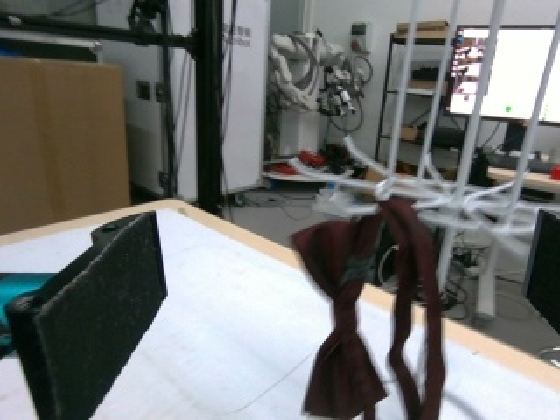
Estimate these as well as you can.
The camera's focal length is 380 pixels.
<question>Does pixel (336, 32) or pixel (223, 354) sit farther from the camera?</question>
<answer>pixel (336, 32)</answer>
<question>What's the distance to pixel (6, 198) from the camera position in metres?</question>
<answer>1.77</answer>
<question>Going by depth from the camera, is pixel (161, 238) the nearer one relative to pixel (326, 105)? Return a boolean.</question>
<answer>true</answer>
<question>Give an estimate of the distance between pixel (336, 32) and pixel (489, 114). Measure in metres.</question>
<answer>2.25</answer>
